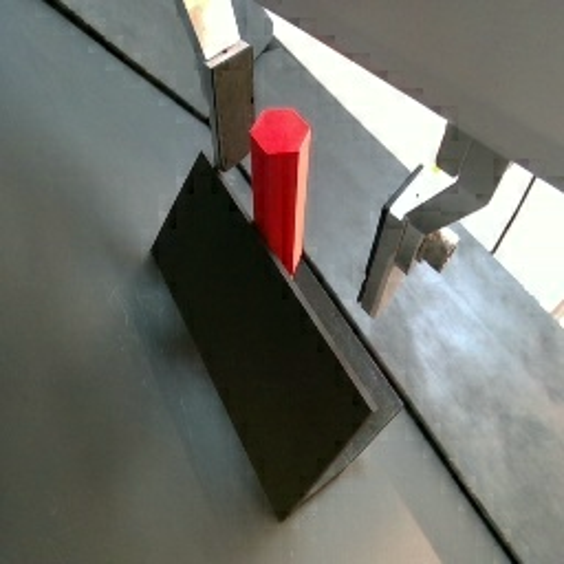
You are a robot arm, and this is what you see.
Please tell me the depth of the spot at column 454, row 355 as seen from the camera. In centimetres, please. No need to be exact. approximately 35 centimetres
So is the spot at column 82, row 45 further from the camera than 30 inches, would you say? no
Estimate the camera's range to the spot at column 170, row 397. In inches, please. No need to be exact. approximately 5 inches
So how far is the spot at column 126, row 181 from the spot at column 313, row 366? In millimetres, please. approximately 152 millimetres
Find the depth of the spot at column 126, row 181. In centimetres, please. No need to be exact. approximately 21 centimetres
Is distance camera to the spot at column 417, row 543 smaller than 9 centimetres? no
